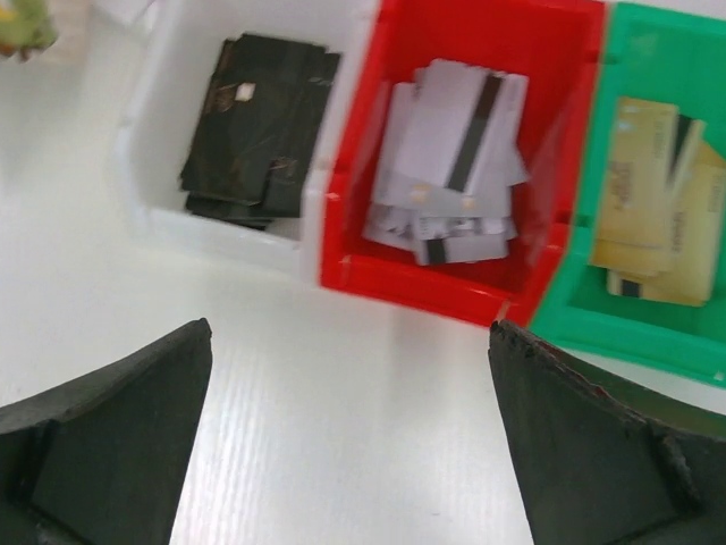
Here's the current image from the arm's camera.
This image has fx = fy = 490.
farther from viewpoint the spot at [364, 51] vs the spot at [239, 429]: The spot at [239, 429].
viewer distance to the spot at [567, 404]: 0.10 m.
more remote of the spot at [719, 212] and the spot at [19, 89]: The spot at [19, 89].
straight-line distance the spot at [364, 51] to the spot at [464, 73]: 0.09 m.
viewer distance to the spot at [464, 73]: 0.32 m.
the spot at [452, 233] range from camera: 0.30 m.
